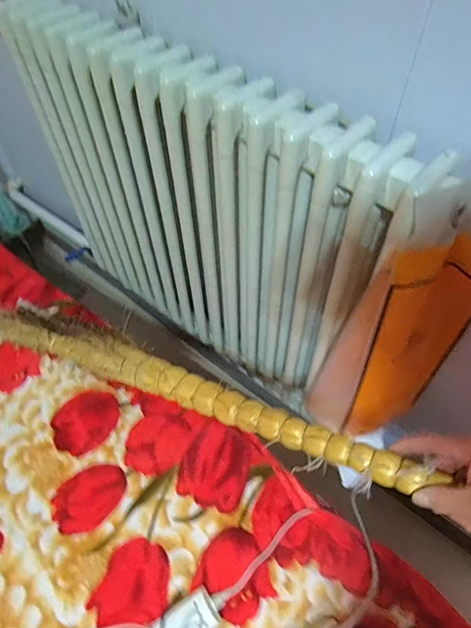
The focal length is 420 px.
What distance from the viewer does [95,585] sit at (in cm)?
67.3

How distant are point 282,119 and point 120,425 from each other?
0.610 metres

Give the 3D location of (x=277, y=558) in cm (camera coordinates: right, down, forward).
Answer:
(6.9, 40.5, 67.6)

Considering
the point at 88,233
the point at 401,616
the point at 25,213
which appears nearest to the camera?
the point at 401,616

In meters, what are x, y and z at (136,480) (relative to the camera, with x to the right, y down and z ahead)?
(-0.180, 0.305, 0.756)

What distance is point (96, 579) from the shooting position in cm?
68.0

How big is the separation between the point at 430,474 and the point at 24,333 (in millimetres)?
540

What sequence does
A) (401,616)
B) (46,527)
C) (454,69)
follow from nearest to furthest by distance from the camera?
(454,69) → (401,616) → (46,527)

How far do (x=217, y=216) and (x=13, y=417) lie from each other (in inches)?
22.72

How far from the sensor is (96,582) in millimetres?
677

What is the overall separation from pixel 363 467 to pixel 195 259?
0.532m

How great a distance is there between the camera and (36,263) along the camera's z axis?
63.76 inches

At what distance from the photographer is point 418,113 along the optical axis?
517mm

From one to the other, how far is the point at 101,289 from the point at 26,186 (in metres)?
0.457

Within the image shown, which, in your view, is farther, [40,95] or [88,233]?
[88,233]

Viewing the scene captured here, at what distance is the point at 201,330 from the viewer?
1.013 meters

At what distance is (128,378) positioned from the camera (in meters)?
0.579

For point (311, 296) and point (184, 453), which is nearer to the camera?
point (311, 296)

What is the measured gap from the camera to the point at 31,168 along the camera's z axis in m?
1.548

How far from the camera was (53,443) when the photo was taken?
80.7cm

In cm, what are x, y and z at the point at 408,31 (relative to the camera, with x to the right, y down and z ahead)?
(18.8, -30.6, 46.8)

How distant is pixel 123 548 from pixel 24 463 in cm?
26.0

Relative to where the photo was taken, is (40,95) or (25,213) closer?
(40,95)
